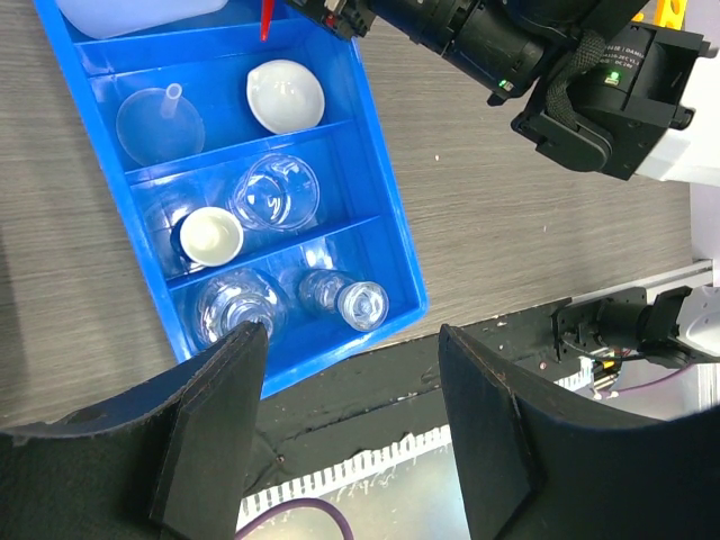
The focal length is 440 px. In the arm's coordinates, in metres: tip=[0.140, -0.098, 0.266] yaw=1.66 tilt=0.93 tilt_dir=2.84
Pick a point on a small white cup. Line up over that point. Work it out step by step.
Small white cup: pixel (210, 233)
Where the gripper would land: (229, 287)
Offset right in the picture ≈ -0.010 m
Offset up in the picture ≈ 0.040 m
Picture right, in the arm's axes = (cos(yaw), sin(yaw)) = (cos(1.66), sin(1.66)) = (-0.089, 0.996)
Picture up, in the arm's axes = (-sin(yaw), cos(yaw)) = (-0.996, -0.089)
Move = offset right * picture right + offset up * picture up = -0.010 * (-0.089, 0.996) + 0.040 * (-0.996, -0.089) = (-0.039, -0.014) m
Target = tip + move = (0.140, -0.098) + (-0.039, -0.014) = (0.101, -0.112) m
Length of the move = sqrt((-0.039)^2 + (-0.014)^2) = 0.041 m
Already lined up (within 0.02 m)? 0.041 >= 0.02, so no
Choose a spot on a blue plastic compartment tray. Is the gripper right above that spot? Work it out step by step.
Blue plastic compartment tray: pixel (101, 68)
Where the gripper would land: (229, 287)
Offset right in the picture ≈ -0.083 m
Offset up in the picture ≈ 0.159 m
Picture right, in the arm's axes = (cos(yaw), sin(yaw)) = (cos(1.66), sin(1.66)) = (-0.089, 0.996)
Picture up, in the arm's axes = (-sin(yaw), cos(yaw)) = (-0.996, -0.089)
Move = offset right * picture right + offset up * picture up = -0.083 * (-0.089, 0.996) + 0.159 * (-0.996, -0.089) = (-0.151, -0.097) m
Target = tip + move = (0.140, -0.098) + (-0.151, -0.097) = (-0.011, -0.195) m
Length of the move = sqrt((-0.151)^2 + (-0.097)^2) = 0.179 m
Lined up (within 0.02 m)? 0.179 >= 0.02, so no
